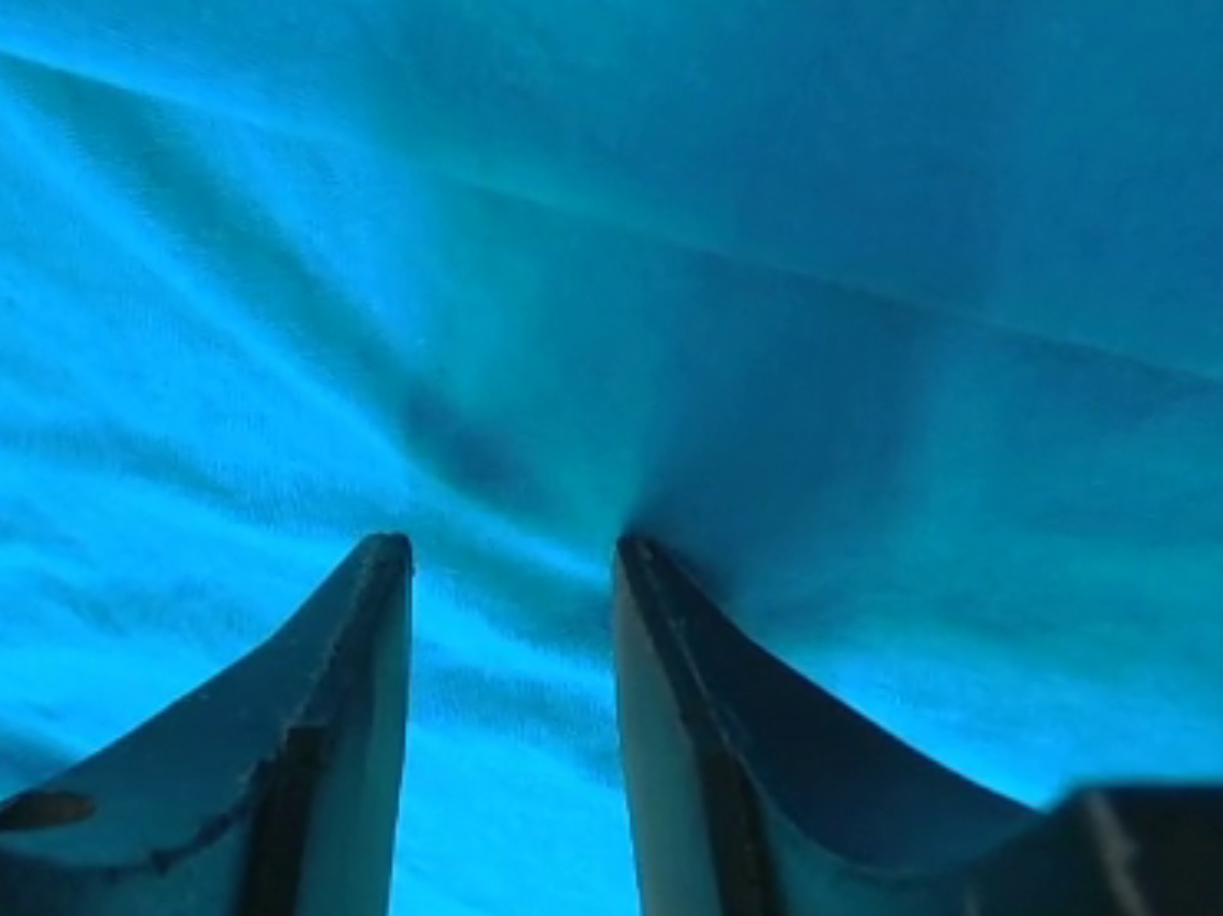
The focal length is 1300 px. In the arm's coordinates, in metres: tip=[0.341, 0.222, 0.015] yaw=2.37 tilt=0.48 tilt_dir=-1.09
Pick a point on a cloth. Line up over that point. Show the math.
Cloth: pixel (881, 97)
Going straight down, the gripper lands at: (534, 521)
Offset right in the image: about 0.030 m
Offset up in the image: about 0.063 m
Image right, in the arm's axes = (cos(yaw), sin(yaw)) = (cos(2.37), sin(2.37)) = (-0.717, 0.697)
Image up, in the arm's axes = (-sin(yaw), cos(yaw)) = (-0.697, -0.717)
Move = offset right * image right + offset up * image up = 0.030 * (-0.717, 0.697) + 0.063 * (-0.697, -0.717) = (-0.065, -0.024) m
New position = tip + move = (0.341, 0.222) + (-0.065, -0.024) = (0.276, 0.198) m
Distance to move = sqrt((-0.065)^2 + (-0.024)^2) = 0.069 m
Lined up before the move (within 0.02 m)? 0.069 >= 0.02, so no
